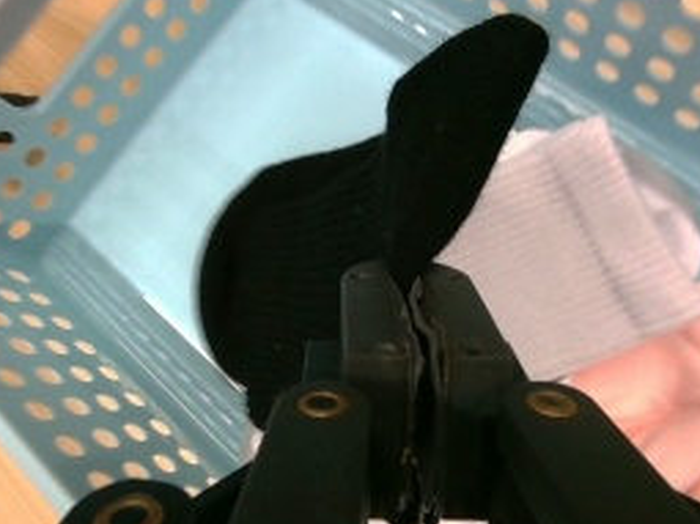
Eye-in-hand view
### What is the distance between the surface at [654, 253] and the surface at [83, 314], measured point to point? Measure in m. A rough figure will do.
0.22

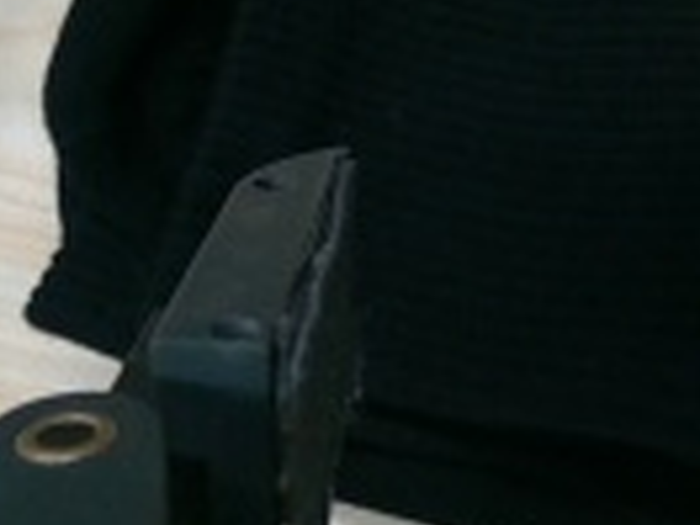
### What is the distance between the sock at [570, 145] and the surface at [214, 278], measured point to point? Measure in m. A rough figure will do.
0.11

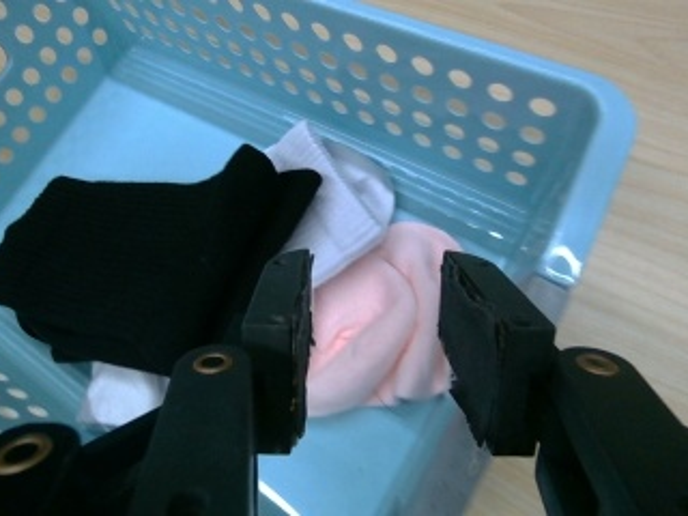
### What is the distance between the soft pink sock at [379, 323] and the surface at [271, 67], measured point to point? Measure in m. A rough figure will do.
0.14

